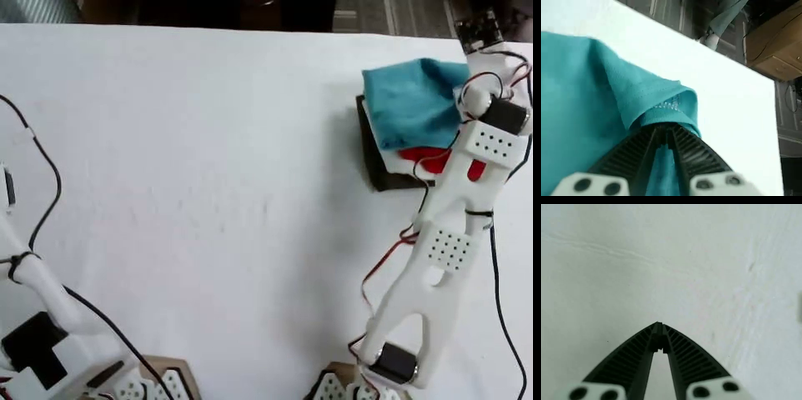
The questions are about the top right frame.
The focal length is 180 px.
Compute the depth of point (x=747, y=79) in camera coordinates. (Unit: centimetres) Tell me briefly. The depth of point (x=747, y=79) is 37.4 centimetres.
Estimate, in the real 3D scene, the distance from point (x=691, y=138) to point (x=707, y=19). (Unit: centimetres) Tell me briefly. Point (x=691, y=138) and point (x=707, y=19) sit about 154.2 centimetres from each other.
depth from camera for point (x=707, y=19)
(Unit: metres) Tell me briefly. In camera coordinates, point (x=707, y=19) has a depth of 1.483 metres.
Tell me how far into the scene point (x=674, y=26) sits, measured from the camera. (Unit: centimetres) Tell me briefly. From the lens, point (x=674, y=26) is about 127.2 centimetres away.
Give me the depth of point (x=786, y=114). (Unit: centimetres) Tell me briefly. Point (x=786, y=114) lies at roughly 172.2 centimetres from the camera.
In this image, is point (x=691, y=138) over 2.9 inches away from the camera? yes
